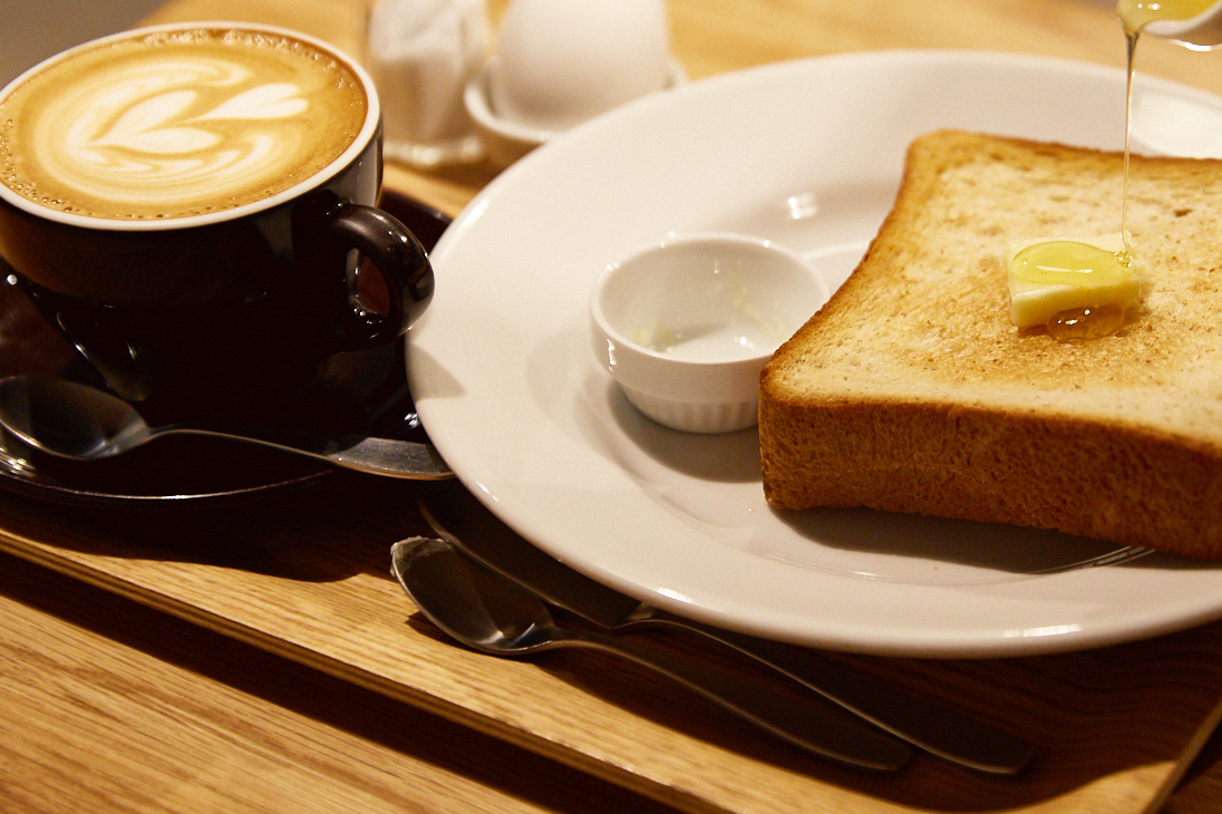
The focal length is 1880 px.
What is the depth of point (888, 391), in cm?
43.1
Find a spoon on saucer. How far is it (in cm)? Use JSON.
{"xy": [126, 429], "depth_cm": 44.2}
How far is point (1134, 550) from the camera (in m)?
0.417
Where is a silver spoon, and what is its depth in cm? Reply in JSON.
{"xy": [535, 632], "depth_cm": 40.9}
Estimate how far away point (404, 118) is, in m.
0.590
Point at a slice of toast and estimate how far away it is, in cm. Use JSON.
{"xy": [1099, 401], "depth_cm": 41.9}
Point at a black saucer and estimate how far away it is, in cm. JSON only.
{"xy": [163, 468], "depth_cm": 43.8}
